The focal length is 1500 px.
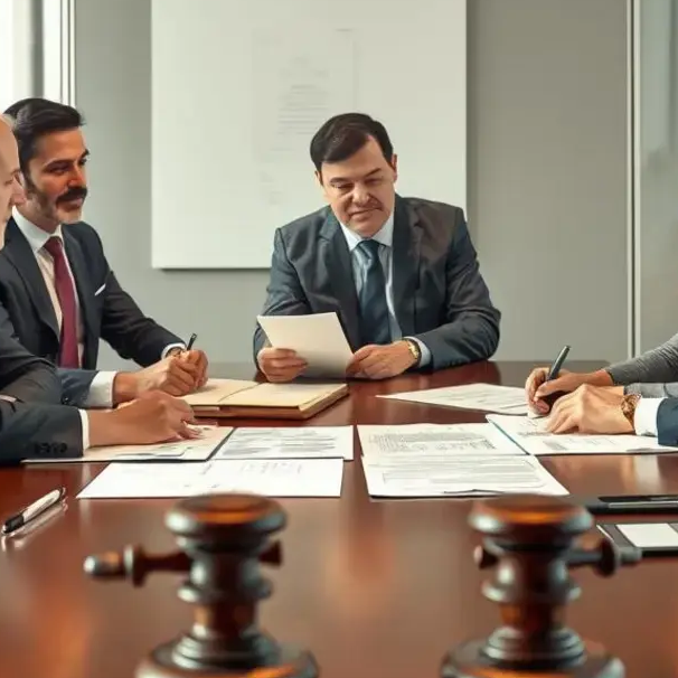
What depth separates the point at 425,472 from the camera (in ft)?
7.33

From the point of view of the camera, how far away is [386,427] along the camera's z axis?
9.06 feet

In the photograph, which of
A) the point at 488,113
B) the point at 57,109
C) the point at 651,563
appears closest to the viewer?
the point at 651,563

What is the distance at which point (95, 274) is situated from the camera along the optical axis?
415 centimetres

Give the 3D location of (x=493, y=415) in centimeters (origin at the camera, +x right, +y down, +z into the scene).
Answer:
(30, 15, 293)

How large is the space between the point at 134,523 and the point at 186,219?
389 cm

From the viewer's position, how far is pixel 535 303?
18.9ft

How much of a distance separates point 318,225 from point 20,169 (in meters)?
0.89

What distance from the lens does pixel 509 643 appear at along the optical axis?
3.80 ft

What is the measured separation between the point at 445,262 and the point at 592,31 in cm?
177

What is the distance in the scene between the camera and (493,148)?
18.7 feet

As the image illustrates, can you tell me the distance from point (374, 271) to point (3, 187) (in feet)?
5.59

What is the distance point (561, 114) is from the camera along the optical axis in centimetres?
568

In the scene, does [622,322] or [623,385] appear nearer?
[623,385]

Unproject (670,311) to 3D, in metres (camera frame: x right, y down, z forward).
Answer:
(1.27, -0.11, 5.75)

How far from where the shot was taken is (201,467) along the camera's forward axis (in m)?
2.33

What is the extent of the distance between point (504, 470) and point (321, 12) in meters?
3.67

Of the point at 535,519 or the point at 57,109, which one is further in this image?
the point at 57,109

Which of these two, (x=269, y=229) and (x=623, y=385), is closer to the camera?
(x=623, y=385)

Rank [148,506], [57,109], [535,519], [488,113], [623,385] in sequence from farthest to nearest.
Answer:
[488,113]
[57,109]
[623,385]
[148,506]
[535,519]

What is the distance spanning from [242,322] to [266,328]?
7.56 feet

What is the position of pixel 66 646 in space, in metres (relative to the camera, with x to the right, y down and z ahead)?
(-0.24, 0.28, 1.37)

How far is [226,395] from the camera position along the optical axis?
3.09 metres
